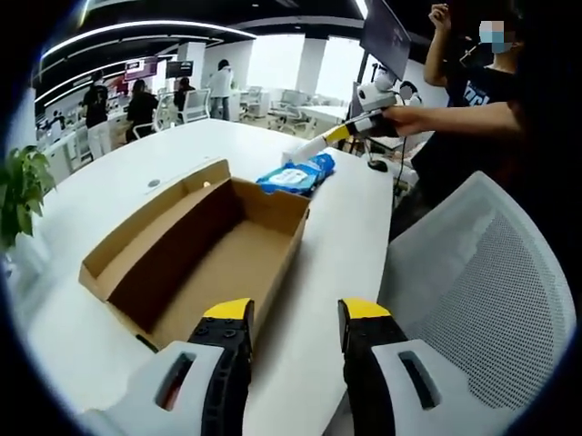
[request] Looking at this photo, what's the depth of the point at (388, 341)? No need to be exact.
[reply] About 6 centimeters from the camera.
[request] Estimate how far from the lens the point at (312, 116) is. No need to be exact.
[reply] I'd estimate 214 centimeters.
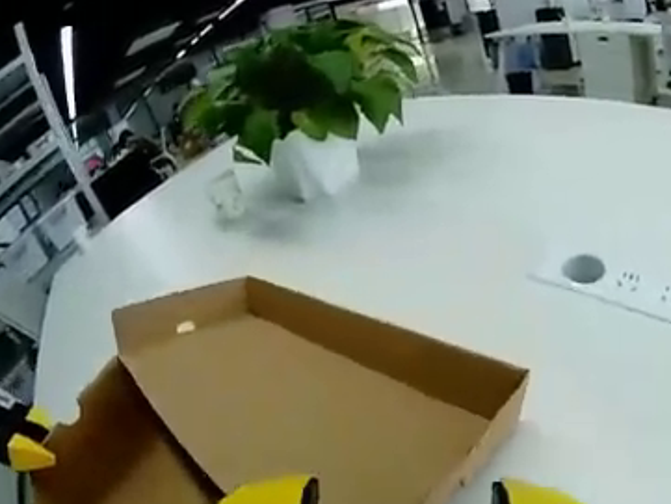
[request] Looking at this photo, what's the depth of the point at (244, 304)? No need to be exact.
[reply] About 39 centimeters from the camera.
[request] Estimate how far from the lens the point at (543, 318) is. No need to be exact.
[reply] I'd estimate 28 centimeters.
